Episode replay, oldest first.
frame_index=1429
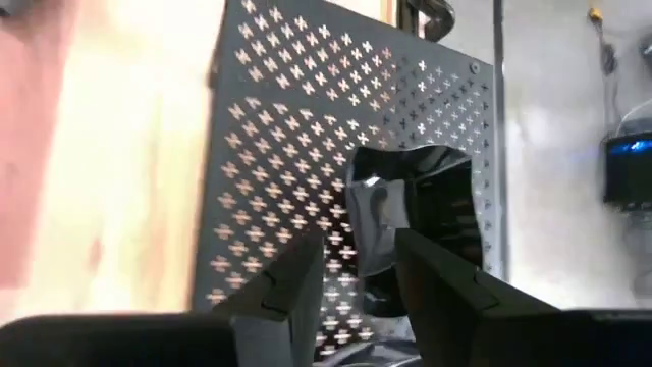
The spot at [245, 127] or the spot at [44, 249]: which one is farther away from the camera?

spot at [44, 249]

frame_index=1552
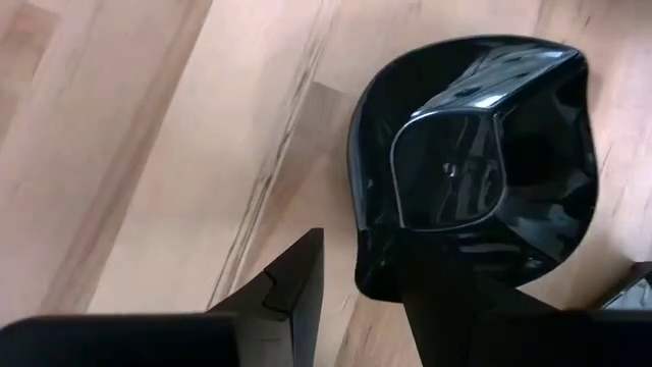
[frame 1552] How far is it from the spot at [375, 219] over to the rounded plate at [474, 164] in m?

0.039

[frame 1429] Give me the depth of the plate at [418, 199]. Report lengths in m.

0.216

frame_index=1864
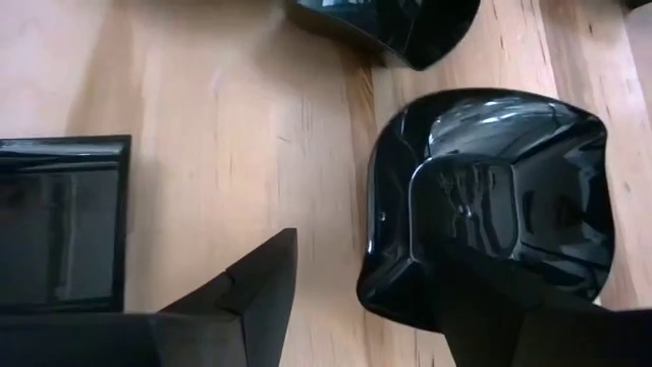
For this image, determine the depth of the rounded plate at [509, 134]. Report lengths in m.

0.113

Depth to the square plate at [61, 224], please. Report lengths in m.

0.109

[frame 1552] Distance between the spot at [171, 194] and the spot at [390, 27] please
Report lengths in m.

0.106

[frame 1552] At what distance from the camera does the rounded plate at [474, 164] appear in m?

0.109

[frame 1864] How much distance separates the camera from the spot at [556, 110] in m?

0.114

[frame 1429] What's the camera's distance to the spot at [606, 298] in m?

1.954

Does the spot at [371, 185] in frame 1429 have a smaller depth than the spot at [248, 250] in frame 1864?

no

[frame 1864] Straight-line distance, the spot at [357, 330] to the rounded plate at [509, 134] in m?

0.088

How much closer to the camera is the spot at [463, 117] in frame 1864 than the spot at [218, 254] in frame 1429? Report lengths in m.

0.054

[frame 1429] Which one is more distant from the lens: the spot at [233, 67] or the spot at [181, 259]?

spot at [181, 259]

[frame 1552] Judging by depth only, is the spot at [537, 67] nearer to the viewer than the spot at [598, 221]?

yes

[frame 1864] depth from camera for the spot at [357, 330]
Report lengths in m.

0.121

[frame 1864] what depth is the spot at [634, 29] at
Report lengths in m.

0.164

